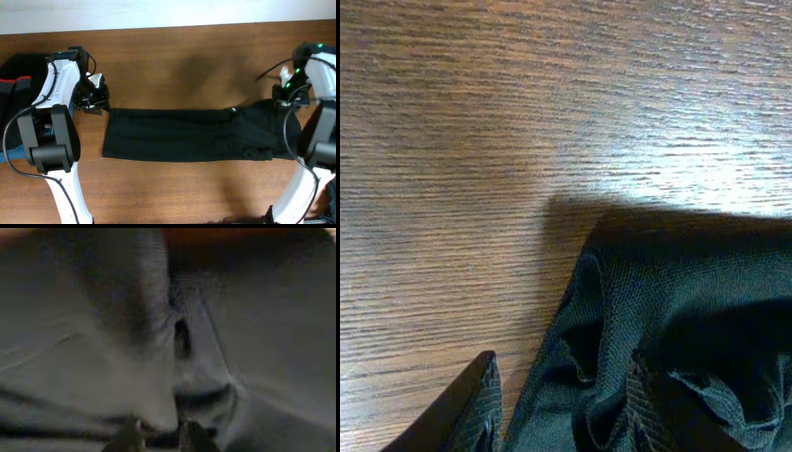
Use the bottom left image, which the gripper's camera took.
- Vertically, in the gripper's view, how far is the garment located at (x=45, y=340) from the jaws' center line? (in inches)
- 0.3 inches up
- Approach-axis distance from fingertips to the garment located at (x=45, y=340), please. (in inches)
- roughly 1.7 inches
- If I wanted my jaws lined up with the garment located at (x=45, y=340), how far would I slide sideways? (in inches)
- 1.9 inches left
